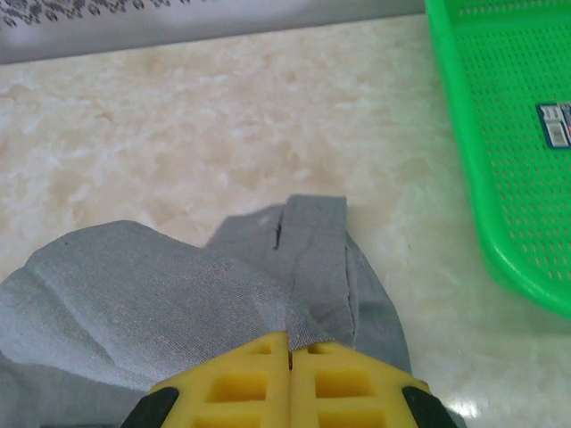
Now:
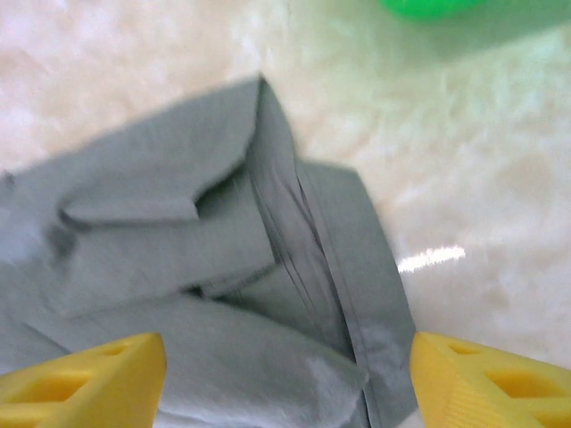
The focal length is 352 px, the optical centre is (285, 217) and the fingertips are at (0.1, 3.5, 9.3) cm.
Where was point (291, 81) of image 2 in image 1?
[404, 307]
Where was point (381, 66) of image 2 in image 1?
[481, 322]
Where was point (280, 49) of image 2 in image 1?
[397, 280]
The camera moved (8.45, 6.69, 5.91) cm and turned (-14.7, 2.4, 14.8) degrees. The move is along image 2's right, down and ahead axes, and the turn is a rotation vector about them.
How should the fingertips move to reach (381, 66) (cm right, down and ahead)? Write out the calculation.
In image 1: (481, 322)
Lens distortion: small
Without the rotation = (481, 322) rotated by (14.7, -2.4, -14.8) degrees = (466, 180)
Disparity in y = 180 - 66 = 114 px
Pixels from centre = 180 - 217 = -37 px
Depth = (focal length × move down - pixels from centre × move ahead) / disparity = (352 × 6.69 - (-37) × 5.91) / 114 = (2354.88 - (-218.67)) / 114 = 2573.55 / 114 = 22.6 cm
Right of the camera ≈ 6.2 cm
Down from the camera ≈ -9.8 cm
From the fingertips = (right, down, depth) - fingertips = (6.2, -9.8, 22.6) - (0.1, 3.5, 9.3) = (6.1, -13.3, 13.3) cm
Between the fingers? no
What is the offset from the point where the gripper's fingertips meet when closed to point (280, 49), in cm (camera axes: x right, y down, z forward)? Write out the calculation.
In image 1: (397, 280)
Lens distortion: small
Without the rotation = (397, 280) rotated by (14.7, -2.4, -14.8) degrees = (381, 161)
Disparity in y = 161 - 49 = 112 px
Pixels from centre = 161 - 217 = -56 px
Depth = (focal length × move down - pixels from centre × move ahead) / disparity = (352 × 6.69 - (-56) × 5.91) / 112 = (2354.88 - (-330.96)) / 112 = 2685.84 / 112 = 24.0 cm
Right of the camera = (x - centre x) × depth / focal length = (280 - 285) × 24.0 / 352 = -0.3 cm
Down from the camera = (y - centre y) × depth / focal length = (49 - 217) × 24.0 / 352 = -11.5 cm
From the fingertips = (right, down, depth) - fingertips = (-0.3, -11.5, 24.0) - (0.1, 3.5, 9.3) = (-0.4, -15.0, 14.7) cm
Between the fingers? no
